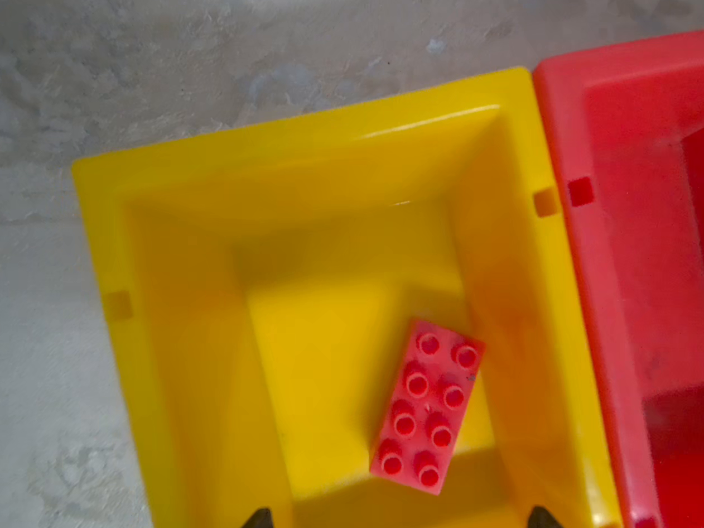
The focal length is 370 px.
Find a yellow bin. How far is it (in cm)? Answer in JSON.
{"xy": [276, 240], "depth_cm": 16.7}
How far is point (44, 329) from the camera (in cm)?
16.5
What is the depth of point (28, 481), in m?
0.166
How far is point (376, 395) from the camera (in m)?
0.174
